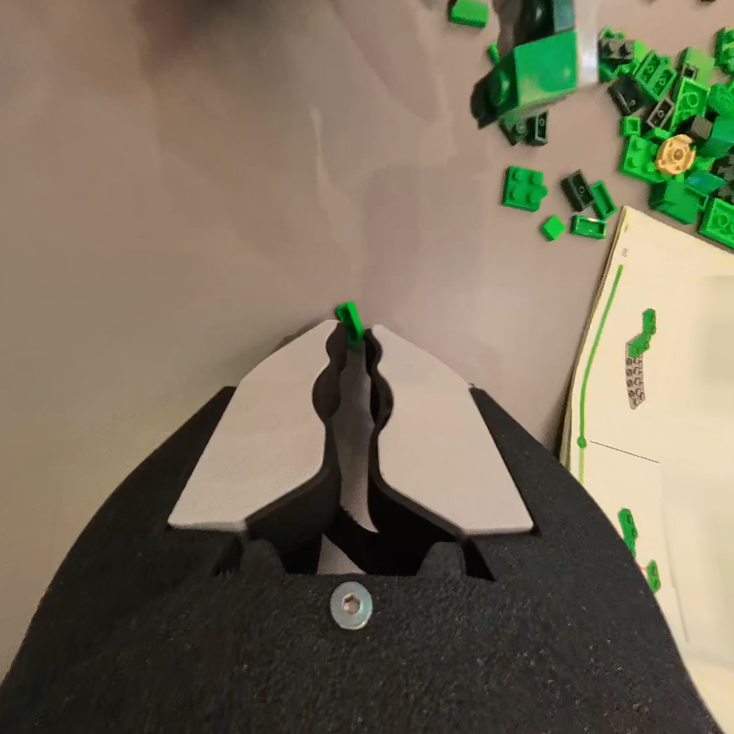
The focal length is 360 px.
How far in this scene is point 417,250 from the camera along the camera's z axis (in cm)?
15.1

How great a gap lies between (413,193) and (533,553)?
0.135 metres

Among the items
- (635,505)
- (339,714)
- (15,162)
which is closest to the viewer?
(339,714)

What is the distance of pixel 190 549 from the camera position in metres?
0.060

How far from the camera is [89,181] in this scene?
0.407ft

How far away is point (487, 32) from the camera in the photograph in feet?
0.492

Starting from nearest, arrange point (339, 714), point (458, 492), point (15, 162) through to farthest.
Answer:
point (339, 714) < point (458, 492) < point (15, 162)

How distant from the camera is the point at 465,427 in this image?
8.4 cm

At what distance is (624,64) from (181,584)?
240mm

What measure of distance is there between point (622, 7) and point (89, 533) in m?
0.269

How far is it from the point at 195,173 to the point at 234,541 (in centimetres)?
13.1

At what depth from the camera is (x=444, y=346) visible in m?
0.157

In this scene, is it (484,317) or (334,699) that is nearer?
(334,699)

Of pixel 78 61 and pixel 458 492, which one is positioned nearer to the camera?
pixel 458 492

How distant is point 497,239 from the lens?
0.518ft

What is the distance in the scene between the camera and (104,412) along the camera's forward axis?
131mm

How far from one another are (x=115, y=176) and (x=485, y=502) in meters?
0.158

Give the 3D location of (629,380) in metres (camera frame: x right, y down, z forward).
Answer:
(0.122, 0.006, 0.174)

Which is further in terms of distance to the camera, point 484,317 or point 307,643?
point 484,317

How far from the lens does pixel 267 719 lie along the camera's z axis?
4.1 cm

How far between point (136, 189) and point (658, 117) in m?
0.224

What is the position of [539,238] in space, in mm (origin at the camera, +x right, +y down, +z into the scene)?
(76, -58, 162)

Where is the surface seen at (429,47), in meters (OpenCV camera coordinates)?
(0.025, -0.132, 0.146)
